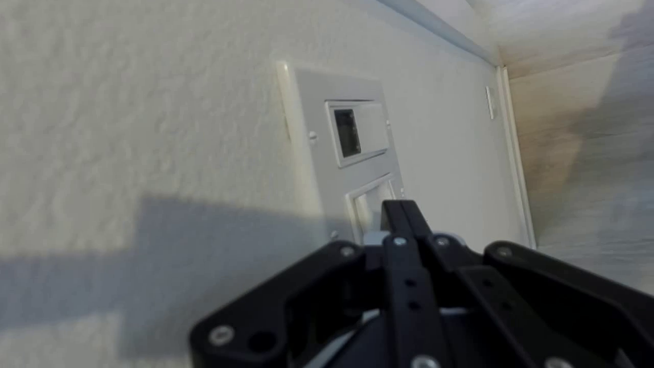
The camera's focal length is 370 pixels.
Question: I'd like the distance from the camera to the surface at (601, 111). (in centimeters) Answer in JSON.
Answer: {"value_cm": 108.6}

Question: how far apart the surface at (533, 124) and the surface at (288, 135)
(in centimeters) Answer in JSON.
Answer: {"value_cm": 121.7}

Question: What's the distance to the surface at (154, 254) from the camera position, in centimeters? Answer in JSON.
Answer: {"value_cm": 10.1}

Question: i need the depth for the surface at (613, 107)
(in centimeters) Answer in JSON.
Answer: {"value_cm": 107.2}

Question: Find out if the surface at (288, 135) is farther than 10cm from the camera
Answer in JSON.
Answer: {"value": true}

